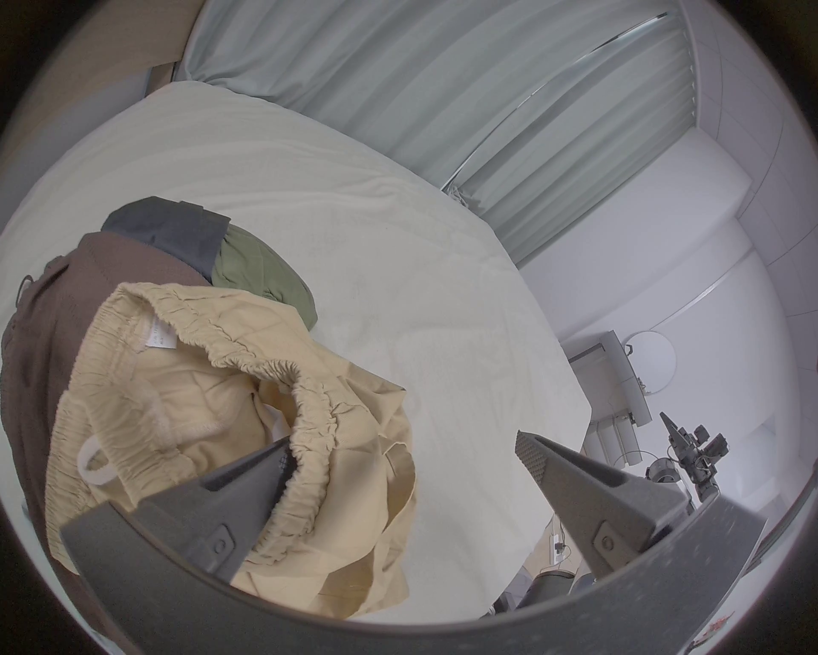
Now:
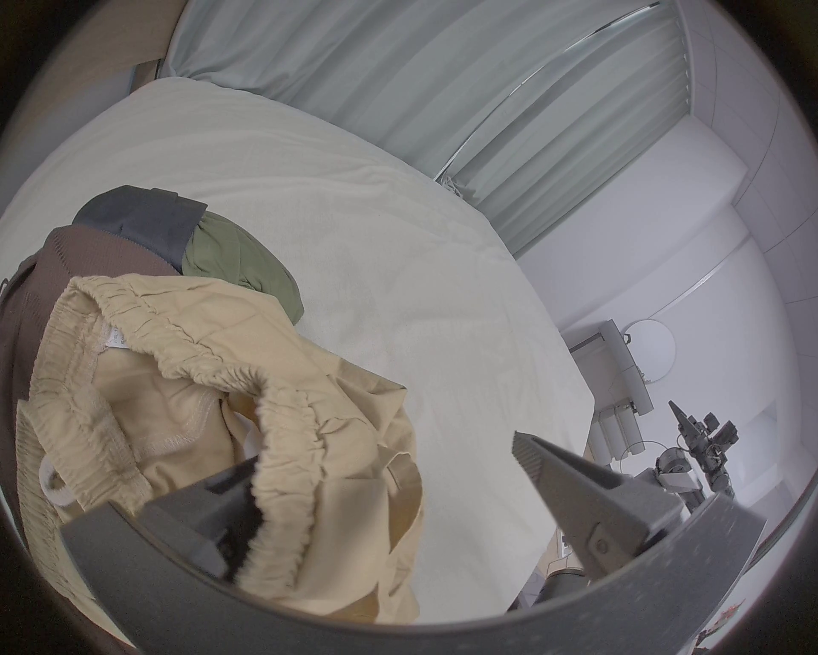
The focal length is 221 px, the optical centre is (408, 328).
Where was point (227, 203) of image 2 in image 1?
[247, 216]
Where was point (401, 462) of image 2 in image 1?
[398, 452]
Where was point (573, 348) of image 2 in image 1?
[572, 358]
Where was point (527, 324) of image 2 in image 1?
[525, 334]
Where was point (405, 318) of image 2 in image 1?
[407, 327]
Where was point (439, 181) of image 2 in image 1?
[445, 190]
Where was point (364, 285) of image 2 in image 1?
[371, 295]
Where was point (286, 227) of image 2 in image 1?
[302, 240]
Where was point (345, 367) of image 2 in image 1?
[353, 370]
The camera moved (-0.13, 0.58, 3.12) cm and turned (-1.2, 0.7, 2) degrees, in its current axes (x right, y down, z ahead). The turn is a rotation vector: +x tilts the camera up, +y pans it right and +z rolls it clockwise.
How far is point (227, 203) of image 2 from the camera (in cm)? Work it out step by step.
Same point in image 1: (247, 216)
Lens distortion: too large to triangulate
Depth ≈ 21.6 cm
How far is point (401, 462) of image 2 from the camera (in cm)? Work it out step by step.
Same point in image 1: (398, 452)
Lens distortion: too large to triangulate
Depth ≈ 13.7 cm
